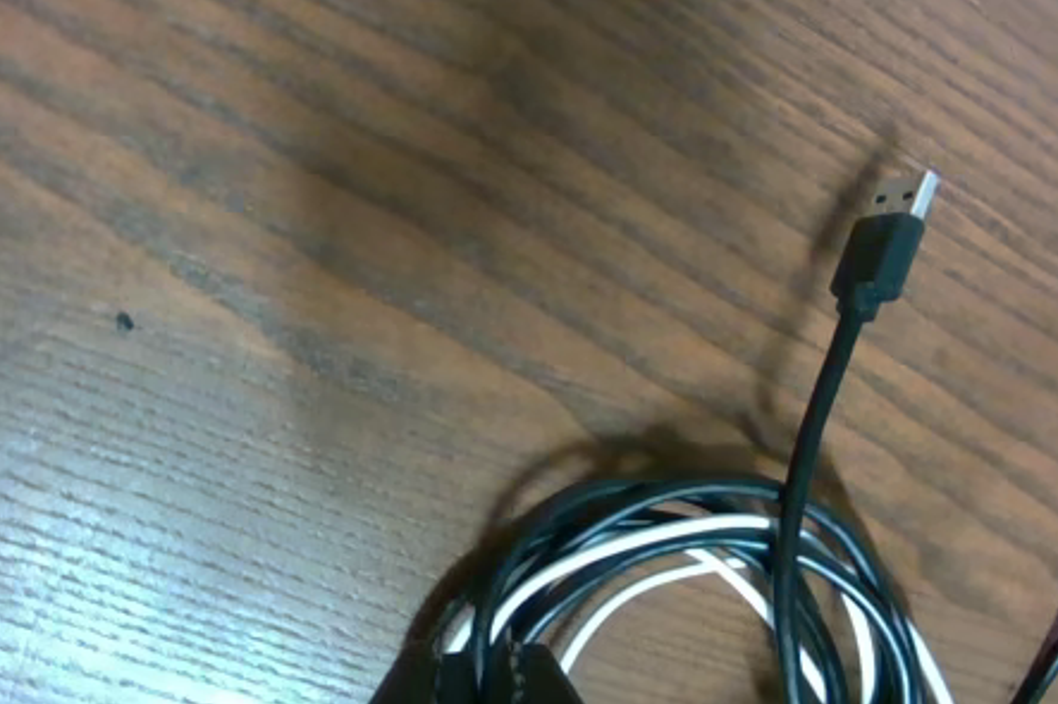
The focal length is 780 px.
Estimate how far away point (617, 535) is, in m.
0.169
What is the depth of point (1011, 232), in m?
0.194
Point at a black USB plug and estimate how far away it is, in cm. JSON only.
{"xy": [889, 230], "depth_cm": 16.2}
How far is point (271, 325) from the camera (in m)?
0.159
